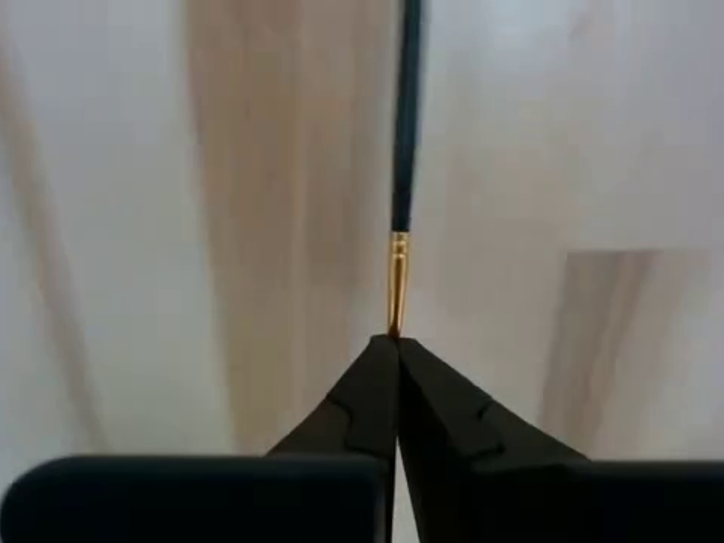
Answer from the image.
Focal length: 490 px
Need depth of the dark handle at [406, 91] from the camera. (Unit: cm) 10.3
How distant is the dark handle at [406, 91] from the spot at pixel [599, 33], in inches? 1.6
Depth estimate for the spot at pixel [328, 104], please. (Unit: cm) 10.3
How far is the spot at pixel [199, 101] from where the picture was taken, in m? 0.100
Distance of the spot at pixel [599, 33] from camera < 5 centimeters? no
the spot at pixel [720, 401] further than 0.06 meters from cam yes
